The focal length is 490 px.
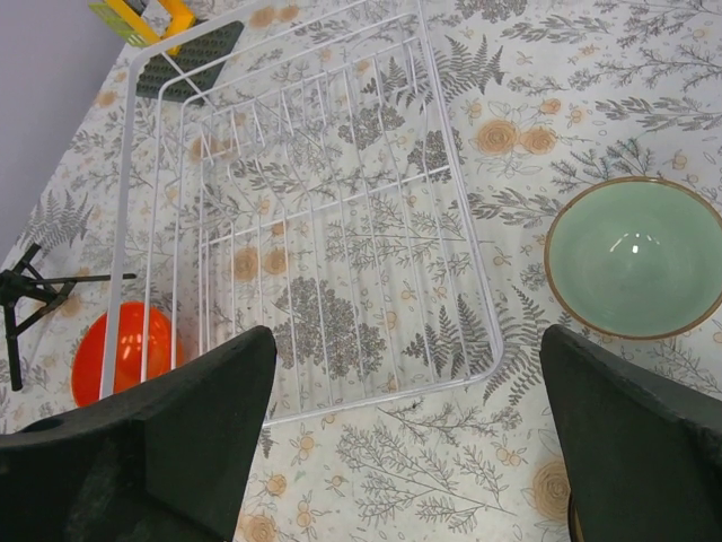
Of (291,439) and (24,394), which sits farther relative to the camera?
(24,394)

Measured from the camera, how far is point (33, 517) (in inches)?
2.40

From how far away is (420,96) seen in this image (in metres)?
0.514

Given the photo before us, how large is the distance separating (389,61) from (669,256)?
14.30 inches

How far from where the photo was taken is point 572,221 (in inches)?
13.77

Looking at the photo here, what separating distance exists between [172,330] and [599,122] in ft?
1.463

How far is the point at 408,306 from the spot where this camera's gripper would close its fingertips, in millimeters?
291

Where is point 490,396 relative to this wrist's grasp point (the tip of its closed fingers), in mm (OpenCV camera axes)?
(90, 81, 235)

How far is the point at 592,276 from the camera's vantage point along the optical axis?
0.361 metres

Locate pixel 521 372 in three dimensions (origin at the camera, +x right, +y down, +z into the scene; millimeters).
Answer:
(129, 81, 380)

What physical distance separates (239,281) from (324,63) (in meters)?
0.278

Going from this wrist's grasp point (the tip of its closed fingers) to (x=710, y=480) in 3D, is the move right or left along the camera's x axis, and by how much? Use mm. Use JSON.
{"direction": "right", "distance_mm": 33}

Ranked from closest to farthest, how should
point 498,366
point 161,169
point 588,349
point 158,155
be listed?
point 588,349 → point 498,366 → point 158,155 → point 161,169

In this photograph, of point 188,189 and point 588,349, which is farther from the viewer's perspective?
point 188,189

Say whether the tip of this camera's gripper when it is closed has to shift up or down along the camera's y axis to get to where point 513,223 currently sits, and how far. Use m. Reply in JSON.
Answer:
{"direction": "up", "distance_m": 0.063}

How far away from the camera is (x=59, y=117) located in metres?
0.763

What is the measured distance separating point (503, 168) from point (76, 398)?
1.567 feet

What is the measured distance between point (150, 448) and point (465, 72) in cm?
50.3

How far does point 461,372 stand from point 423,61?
339 millimetres

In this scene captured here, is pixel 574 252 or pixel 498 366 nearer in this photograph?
pixel 574 252

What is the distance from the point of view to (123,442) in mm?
76

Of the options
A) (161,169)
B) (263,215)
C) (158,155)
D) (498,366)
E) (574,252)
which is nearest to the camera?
(574,252)

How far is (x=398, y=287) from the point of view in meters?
0.449

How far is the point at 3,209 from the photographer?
72.6cm

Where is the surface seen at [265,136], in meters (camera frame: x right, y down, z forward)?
(-0.109, -0.157, 0.583)

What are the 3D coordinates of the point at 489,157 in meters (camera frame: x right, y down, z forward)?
(0.123, -0.108, 0.458)

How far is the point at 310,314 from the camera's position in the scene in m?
0.476
